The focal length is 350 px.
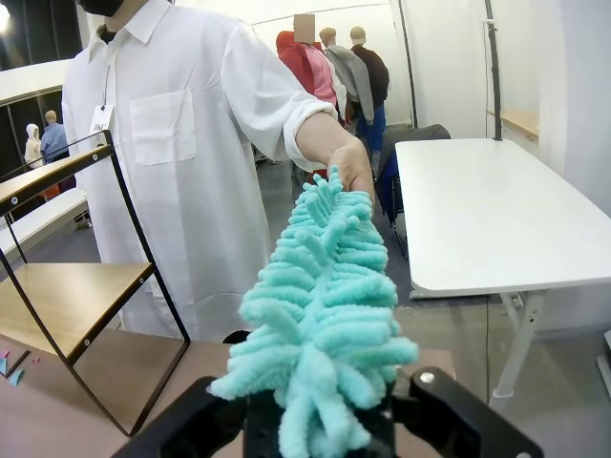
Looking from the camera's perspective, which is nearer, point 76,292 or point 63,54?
point 76,292

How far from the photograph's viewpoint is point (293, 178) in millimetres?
3708

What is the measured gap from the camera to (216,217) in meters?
0.664

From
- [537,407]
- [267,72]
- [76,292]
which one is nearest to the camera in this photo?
[76,292]

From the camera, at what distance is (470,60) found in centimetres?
302.5

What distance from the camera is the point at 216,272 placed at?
70.4cm

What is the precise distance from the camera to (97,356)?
1.756 ft

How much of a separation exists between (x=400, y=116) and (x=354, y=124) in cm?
239.2

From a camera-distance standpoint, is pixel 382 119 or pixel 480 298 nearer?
pixel 480 298

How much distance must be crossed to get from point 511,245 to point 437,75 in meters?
3.245

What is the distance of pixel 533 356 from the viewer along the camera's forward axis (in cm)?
124.7

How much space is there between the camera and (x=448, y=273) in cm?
60.4

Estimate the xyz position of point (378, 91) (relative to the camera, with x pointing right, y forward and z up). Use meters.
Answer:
(0.711, 3.094, 1.438)

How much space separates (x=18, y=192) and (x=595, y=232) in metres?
1.043

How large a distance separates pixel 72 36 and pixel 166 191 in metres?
6.694

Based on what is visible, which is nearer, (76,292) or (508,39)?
(76,292)

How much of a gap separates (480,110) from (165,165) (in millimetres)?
3659

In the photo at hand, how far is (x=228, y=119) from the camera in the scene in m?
0.610

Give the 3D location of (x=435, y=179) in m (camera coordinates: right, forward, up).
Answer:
(0.419, 1.042, 0.189)

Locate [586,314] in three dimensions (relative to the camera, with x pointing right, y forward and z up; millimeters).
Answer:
(1338, 1219, -361)

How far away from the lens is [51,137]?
3.118 m

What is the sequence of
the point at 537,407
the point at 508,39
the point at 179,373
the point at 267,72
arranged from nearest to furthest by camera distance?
the point at 179,373, the point at 267,72, the point at 537,407, the point at 508,39

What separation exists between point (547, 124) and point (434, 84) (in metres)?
2.410
